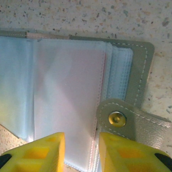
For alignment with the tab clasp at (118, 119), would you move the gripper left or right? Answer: I'm going with right.
